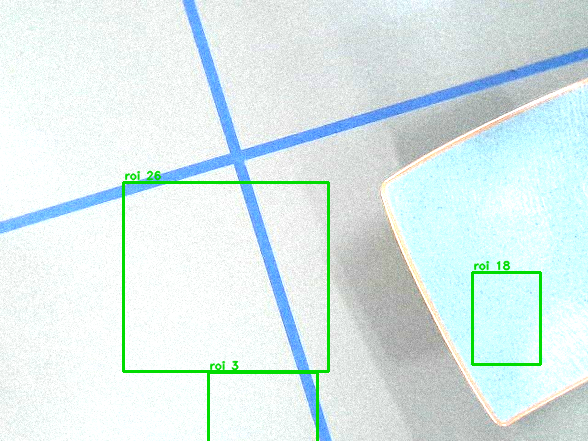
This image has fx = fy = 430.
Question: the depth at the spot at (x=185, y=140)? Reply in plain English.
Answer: Approximately 37.8 centimetres.

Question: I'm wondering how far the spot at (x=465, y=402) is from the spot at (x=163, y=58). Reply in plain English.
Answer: The distance is about 40.9 centimetres.

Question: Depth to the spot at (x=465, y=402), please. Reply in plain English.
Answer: It's about 38.1 centimetres away.

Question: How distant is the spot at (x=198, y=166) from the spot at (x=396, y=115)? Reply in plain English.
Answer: Estimated: 18.4 centimetres.

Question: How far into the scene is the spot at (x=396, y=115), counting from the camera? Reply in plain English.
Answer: Roughly 38.9 centimetres.

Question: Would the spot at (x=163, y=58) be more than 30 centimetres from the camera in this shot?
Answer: yes

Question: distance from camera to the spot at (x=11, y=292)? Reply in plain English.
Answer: Approximately 36.3 centimetres.

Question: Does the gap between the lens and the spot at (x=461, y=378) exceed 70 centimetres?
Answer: no

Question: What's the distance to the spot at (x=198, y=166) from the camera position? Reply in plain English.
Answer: The camera is 37.7 centimetres from the spot at (x=198, y=166).

